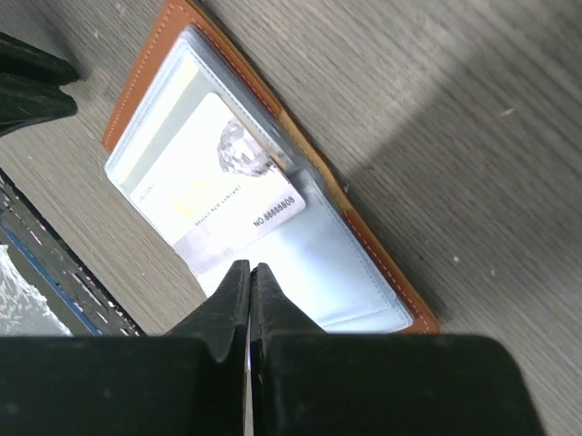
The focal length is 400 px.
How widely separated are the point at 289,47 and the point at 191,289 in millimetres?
152

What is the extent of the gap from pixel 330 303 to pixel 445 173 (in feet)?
0.219

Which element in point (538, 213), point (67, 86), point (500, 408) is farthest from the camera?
point (67, 86)

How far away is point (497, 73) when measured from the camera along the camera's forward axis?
112mm

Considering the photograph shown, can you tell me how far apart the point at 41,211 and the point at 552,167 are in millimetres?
315

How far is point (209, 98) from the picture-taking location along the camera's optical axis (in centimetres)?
14.3

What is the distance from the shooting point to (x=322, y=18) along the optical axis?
127 millimetres

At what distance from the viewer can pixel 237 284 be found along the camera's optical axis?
0.114 metres

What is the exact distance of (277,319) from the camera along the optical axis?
0.293 feet

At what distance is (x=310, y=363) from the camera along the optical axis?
0.033 meters

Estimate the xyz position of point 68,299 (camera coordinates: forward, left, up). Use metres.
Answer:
(0.335, 0.196, -0.072)

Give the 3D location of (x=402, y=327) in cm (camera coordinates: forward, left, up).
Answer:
(15.1, -4.1, -4.0)

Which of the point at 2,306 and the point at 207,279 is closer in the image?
the point at 207,279

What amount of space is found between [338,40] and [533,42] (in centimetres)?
5.2

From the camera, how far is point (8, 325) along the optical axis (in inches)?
18.66

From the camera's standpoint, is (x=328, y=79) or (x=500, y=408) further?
(x=328, y=79)

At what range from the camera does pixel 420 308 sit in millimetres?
151

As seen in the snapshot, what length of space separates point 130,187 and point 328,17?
120 millimetres

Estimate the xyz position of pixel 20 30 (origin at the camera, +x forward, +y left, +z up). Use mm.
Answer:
(204, 146, 102)

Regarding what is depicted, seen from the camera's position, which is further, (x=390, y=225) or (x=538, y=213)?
(x=390, y=225)

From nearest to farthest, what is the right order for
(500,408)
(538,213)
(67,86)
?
1. (500,408)
2. (538,213)
3. (67,86)

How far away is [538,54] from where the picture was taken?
0.106 metres

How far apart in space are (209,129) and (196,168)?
2.0cm
